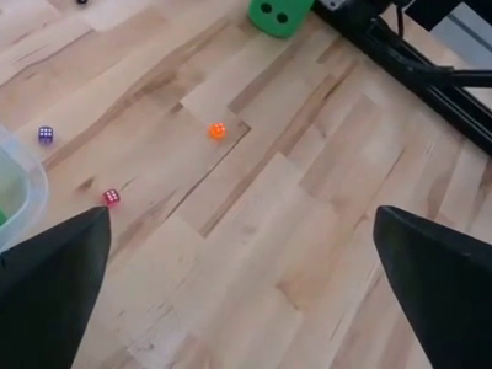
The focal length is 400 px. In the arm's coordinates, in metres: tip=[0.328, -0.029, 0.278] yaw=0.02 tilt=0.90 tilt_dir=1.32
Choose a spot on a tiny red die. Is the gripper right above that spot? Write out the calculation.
Tiny red die: pixel (111, 197)
Going straight down, the gripper lands at: (116, 323)
Gap right in the picture ≈ -0.019 m
Gap up in the picture ≈ 0.118 m
Picture right, in the arm's axes = (cos(yaw), sin(yaw)) = (cos(0.02), sin(0.02)) = (1.000, 0.020)
Picture up, in the arm's axes = (-sin(yaw), cos(yaw)) = (-0.020, 1.000)
Move = gap right × picture right + gap up × picture up = -0.019 × (1.000, 0.020) + 0.118 × (-0.020, 1.000) = (-0.021, 0.118) m
Target = tip + move = (0.328, -0.029) + (-0.021, 0.118) = (0.307, 0.089) m
Length of the move = √((-0.021)² + 0.118²) = 0.120 m
Lined up (within 0.02 m)? 0.120 ≥ 0.02, so no
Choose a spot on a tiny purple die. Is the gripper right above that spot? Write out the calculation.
Tiny purple die: pixel (46, 134)
Going straight down, the gripper lands at: (116, 323)
Gap right in the picture ≈ -0.091 m
Gap up in the picture ≈ 0.173 m
Picture right, in the arm's axes = (cos(yaw), sin(yaw)) = (cos(0.02), sin(0.02)) = (1.000, 0.020)
Picture up, in the arm's axes = (-sin(yaw), cos(yaw)) = (-0.020, 1.000)
Move = gap right × picture right + gap up × picture up = -0.091 × (1.000, 0.020) + 0.173 × (-0.020, 1.000) = (-0.094, 0.171) m
Target = tip + move = (0.328, -0.029) + (-0.094, 0.171) = (0.234, 0.142) m
Length of the move = √((-0.094)² + 0.171²) = 0.195 m
Lined up (within 0.02 m)? 0.195 ≥ 0.02, so no
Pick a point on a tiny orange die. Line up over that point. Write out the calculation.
Tiny orange die: pixel (215, 130)
Going straight down, the gripper lands at: (116, 323)
Gap right in the picture ≈ 0.094 m
Gap up in the picture ≈ 0.218 m
Picture right, in the arm's axes = (cos(yaw), sin(yaw)) = (cos(0.02), sin(0.02)) = (1.000, 0.020)
Picture up, in the arm's axes = (-sin(yaw), cos(yaw)) = (-0.020, 1.000)
Move = gap right × picture right + gap up × picture up = 0.094 × (1.000, 0.020) + 0.218 × (-0.020, 1.000) = (0.090, 0.220) m
Target = tip + move = (0.328, -0.029) + (0.090, 0.220) = (0.418, 0.191) m
Length of the move = √(0.090² + 0.220²) = 0.238 m
Lined up to begin with (within 0.02 m)? 0.238 ≥ 0.02, so no
